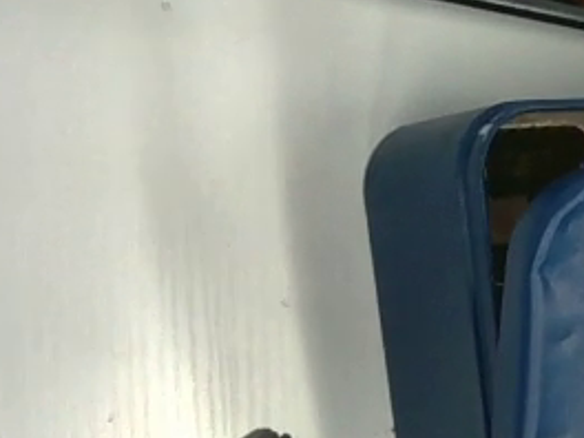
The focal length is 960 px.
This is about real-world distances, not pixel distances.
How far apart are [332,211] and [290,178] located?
16 mm

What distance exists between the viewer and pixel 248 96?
0.286 m

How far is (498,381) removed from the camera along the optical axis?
0.766 ft

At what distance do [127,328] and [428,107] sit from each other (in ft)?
0.377

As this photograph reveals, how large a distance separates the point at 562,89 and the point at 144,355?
16.9 cm

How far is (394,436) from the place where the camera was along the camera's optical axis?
0.298 m

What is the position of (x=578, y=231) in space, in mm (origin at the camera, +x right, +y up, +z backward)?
(66, -2, -215)

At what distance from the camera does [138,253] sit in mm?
271

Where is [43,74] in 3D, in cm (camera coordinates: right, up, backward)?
(-5.9, 3.5, -26.4)

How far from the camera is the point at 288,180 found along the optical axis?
0.289 meters

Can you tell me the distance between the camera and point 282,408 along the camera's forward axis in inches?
11.19

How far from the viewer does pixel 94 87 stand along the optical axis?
0.269 meters

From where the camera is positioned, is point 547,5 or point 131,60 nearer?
point 131,60

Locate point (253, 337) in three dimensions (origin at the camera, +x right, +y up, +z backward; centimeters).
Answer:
(-1.0, -3.4, -28.2)

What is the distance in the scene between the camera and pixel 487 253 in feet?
0.818

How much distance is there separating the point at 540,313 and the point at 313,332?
0.291ft

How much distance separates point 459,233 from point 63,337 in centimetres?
10.4

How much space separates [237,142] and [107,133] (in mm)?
35

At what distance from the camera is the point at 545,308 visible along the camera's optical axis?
21.8cm
